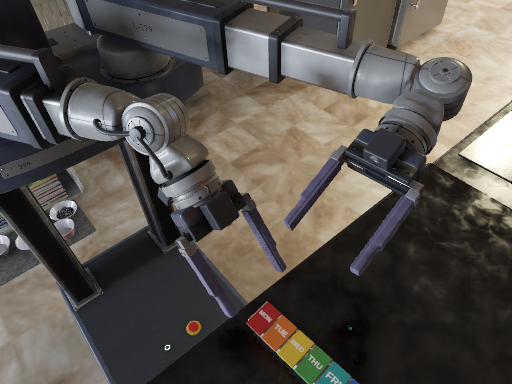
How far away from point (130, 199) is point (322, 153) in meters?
1.09

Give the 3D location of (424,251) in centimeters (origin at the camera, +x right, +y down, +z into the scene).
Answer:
(28.1, 9.9, 63.4)

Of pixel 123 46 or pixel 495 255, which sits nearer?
pixel 495 255

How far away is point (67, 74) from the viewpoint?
47.0cm

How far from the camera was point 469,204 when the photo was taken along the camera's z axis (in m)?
0.70

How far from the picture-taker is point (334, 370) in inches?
19.14

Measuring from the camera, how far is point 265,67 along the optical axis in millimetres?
553

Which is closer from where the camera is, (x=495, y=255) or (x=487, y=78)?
(x=495, y=255)

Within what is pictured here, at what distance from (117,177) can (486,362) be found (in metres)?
1.95

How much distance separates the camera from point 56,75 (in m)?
0.45

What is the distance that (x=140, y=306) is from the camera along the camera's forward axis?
1.29 meters

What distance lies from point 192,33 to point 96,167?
5.879 feet

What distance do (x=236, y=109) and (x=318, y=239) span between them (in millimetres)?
1141

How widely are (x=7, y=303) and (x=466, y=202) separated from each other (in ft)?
5.77

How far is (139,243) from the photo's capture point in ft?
4.83

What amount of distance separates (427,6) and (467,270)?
113.57 inches

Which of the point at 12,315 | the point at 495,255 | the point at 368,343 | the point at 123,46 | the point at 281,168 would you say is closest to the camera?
the point at 368,343

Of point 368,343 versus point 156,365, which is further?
point 156,365

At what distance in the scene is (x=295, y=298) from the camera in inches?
23.03

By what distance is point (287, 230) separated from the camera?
5.947 ft

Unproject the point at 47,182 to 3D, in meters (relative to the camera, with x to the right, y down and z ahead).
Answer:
(-1.031, -0.047, 1.881)

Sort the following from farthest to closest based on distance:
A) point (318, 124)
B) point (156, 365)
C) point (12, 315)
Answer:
point (318, 124) → point (12, 315) → point (156, 365)

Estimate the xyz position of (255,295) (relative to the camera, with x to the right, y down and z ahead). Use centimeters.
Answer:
(-0.2, 43.2, 158.9)
